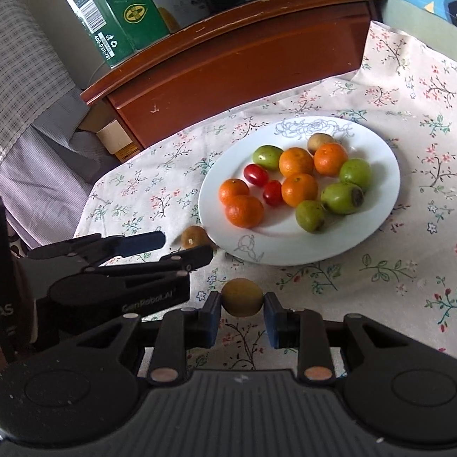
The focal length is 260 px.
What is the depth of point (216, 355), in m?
0.183
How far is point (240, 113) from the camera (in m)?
0.367
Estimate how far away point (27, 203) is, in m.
0.492
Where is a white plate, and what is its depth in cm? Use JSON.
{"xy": [381, 210], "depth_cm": 18.6}
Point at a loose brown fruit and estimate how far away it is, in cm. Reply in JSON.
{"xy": [193, 237], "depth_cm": 23.5}
